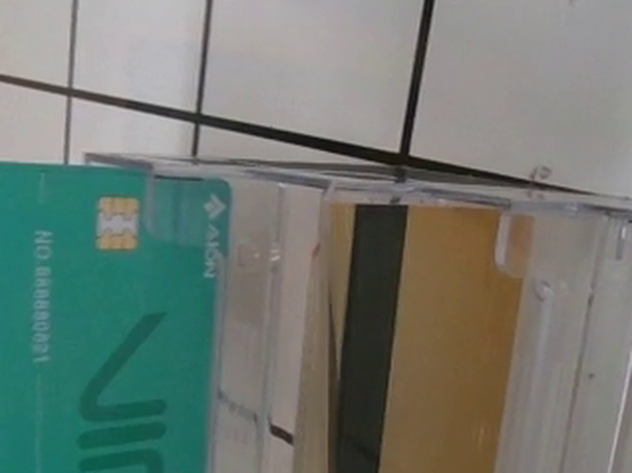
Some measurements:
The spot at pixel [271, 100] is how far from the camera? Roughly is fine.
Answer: 0.27 metres
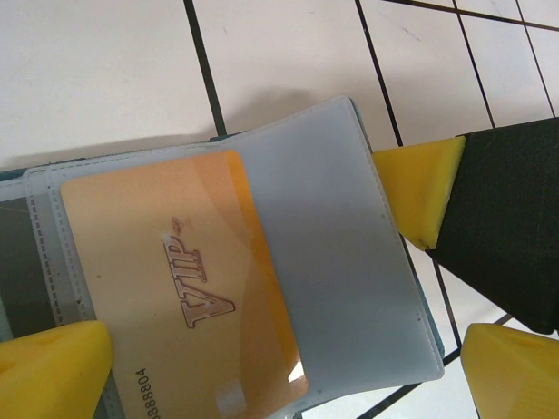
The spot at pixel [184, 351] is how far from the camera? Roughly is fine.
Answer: 0.10 metres
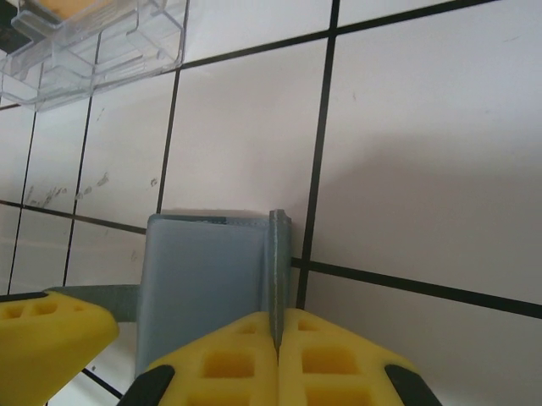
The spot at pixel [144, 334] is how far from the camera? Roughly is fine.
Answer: 0.16 metres
